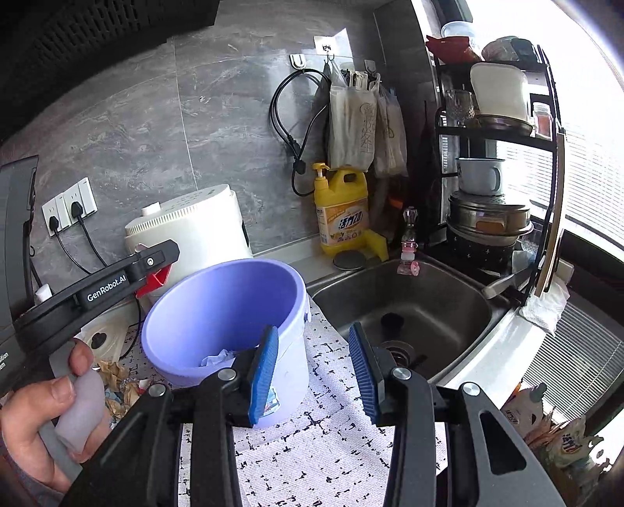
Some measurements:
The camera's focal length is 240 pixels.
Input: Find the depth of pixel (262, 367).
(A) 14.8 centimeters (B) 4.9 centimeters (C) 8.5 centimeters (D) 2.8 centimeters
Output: (C) 8.5 centimeters
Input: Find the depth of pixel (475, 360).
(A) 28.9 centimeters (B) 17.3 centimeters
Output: (A) 28.9 centimeters
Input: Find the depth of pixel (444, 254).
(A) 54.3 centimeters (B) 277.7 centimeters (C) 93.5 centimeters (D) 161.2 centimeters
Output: (A) 54.3 centimeters
